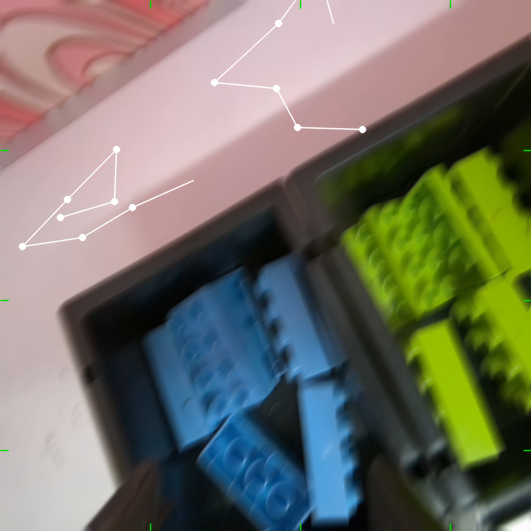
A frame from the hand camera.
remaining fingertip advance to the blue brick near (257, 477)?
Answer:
0.065 metres
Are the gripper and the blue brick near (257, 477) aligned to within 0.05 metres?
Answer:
No
